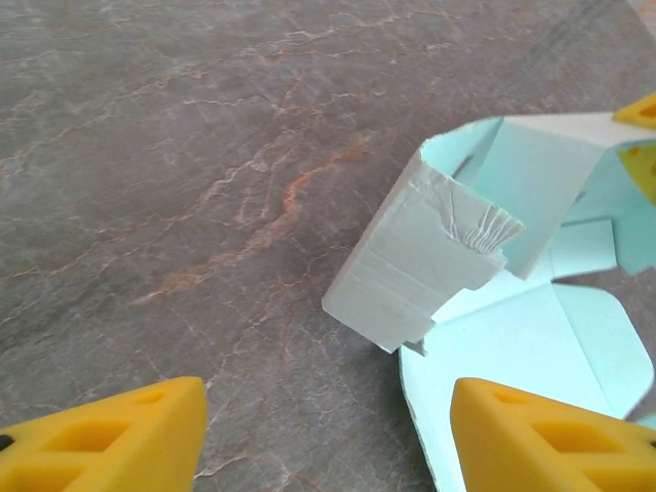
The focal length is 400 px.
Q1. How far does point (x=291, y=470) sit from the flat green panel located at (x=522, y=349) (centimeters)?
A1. 16.5

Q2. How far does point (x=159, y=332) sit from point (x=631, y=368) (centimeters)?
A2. 31.8

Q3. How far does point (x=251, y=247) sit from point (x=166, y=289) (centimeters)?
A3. 4.8

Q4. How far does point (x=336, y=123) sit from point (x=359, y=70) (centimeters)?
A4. 6.2

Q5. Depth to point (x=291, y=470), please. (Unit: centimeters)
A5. 17.9

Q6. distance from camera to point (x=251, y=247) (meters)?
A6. 0.214

